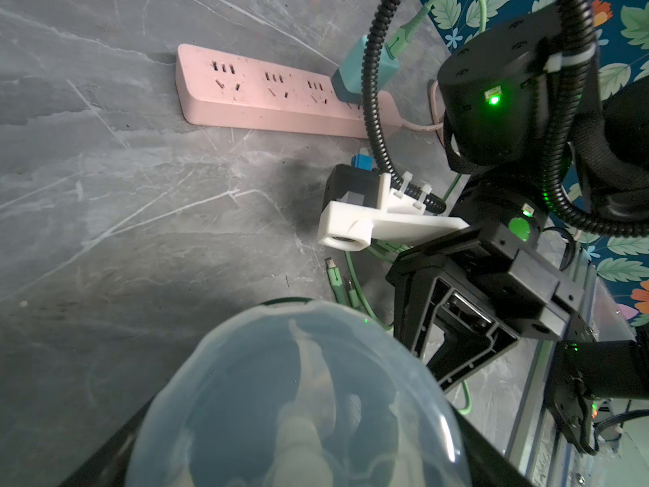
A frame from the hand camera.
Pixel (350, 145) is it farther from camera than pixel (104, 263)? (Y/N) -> Y.
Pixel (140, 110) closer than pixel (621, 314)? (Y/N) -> Y.
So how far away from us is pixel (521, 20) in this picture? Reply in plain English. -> 16.0cm.
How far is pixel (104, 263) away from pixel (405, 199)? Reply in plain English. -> Close to 18.4cm.
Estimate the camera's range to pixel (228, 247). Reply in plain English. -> I'd estimate 18.4cm.
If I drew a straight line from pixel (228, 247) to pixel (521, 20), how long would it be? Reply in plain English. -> Close to 21.3cm.
